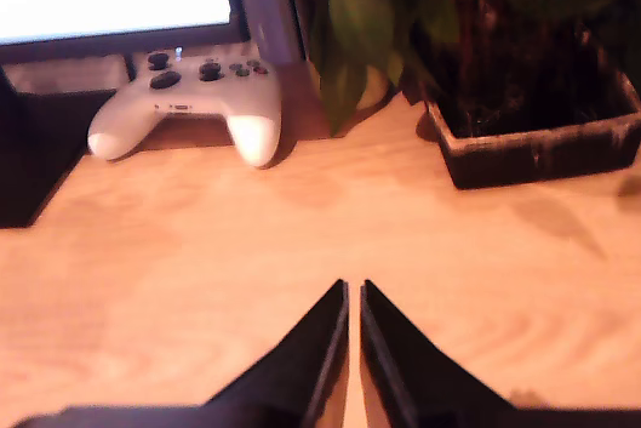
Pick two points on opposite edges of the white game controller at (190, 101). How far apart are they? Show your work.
Real size ≈ 14.2 cm
Opposite edges: (111, 98), (282, 106)
Size in the image = sqrt((282 - 111)^2 + (106 - 98)^2) = 171 px
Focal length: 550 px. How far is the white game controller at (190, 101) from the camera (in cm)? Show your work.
Depth = focal length * real size / size in the image = 550 * 14.2 / 171 = 45.7 cm
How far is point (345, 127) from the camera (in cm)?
43.7
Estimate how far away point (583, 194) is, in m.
0.341
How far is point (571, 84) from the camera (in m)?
0.383
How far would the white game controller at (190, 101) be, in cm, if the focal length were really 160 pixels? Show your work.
Depth = focal length * real size / size in the image = 160 * 14.2 / 171 = 13.3 cm
